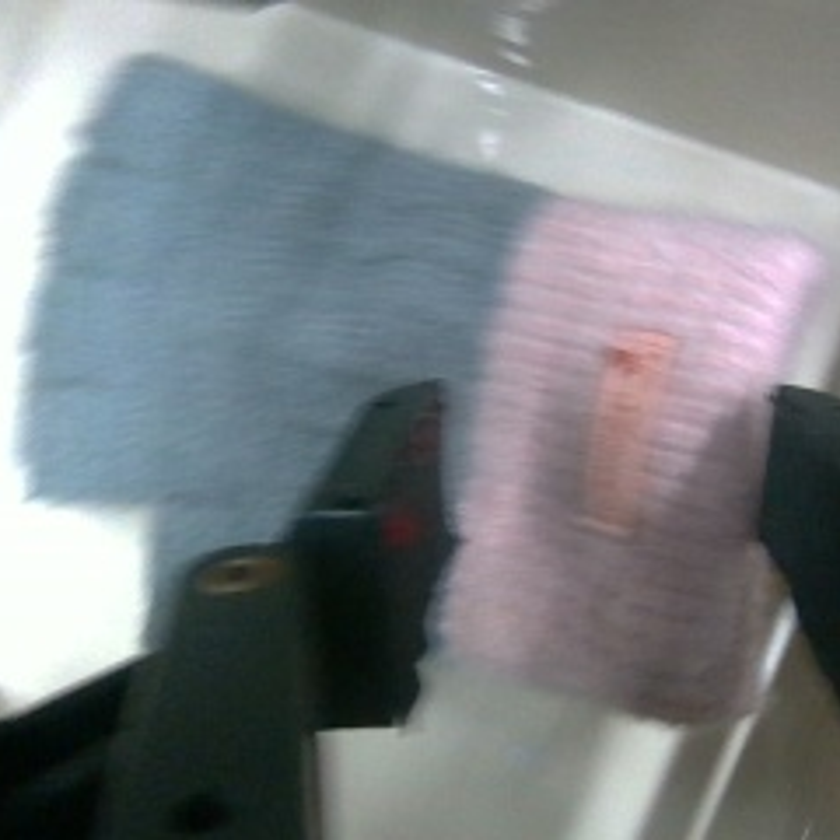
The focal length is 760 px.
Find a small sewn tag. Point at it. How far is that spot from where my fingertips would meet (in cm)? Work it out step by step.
Where the fingertips would meet: pixel (600, 471), depth ≈ 11.4 cm
Small sewn tag: pixel (642, 351), depth ≈ 12.8 cm
Ahead = object depth − fingertip depth = 12.8 − 11.4 = 1.4 cm
Right of the fingertips ≈ 0.8 cm
Down from the fingertips ≈ -1.9 cm
Distance = √(ahead² + right² + down²) = √(1.4² + 0.8² + (-1.9)²) = 2.5 cm
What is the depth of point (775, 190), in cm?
16.2
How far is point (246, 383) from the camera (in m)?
0.15
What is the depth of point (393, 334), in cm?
14.8
